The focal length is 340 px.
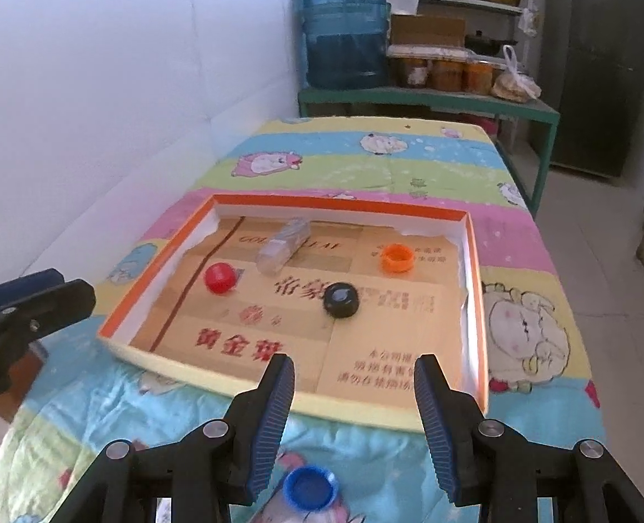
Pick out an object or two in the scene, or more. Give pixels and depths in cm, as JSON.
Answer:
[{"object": "orange-rimmed box", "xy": [480, 304], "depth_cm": 23.4}, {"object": "blue bottle cap", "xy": [308, 487], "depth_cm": 17.2}]

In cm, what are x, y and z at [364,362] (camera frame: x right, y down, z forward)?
(3.0, 7.4, 24.3)

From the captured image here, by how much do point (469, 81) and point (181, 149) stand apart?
2.844 feet

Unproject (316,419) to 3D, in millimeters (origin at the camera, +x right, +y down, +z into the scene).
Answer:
(-5, 103, 210)

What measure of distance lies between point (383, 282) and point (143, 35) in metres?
0.450

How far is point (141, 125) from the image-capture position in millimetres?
398

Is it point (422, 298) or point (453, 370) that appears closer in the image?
point (453, 370)

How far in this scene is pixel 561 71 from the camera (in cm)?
130.7

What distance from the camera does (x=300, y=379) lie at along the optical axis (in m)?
0.237

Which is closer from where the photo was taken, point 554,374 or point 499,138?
point 554,374

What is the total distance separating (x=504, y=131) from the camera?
1807mm

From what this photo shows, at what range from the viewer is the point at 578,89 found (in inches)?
51.49

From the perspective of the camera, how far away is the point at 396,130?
2.102 ft

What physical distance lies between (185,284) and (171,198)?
0.737ft

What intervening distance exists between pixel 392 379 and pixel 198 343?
15.9 centimetres

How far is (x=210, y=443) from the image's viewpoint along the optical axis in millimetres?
71

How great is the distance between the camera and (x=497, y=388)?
21.2 centimetres

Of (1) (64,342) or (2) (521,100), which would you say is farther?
(2) (521,100)
